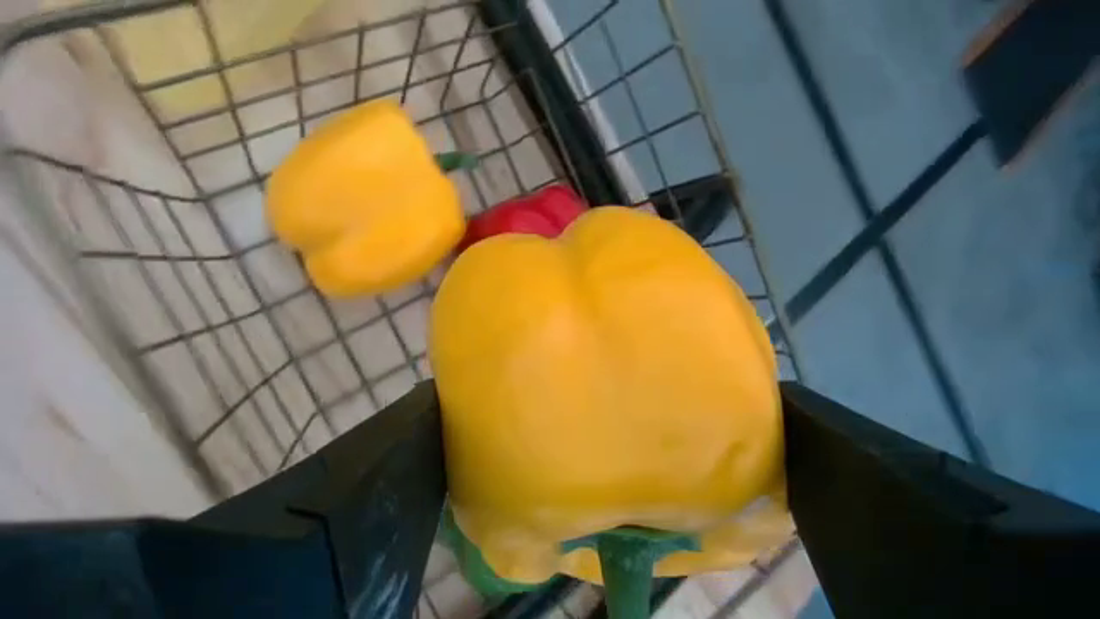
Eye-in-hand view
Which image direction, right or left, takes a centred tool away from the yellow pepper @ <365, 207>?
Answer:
Right.
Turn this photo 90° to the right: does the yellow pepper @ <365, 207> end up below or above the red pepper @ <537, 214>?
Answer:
Above.
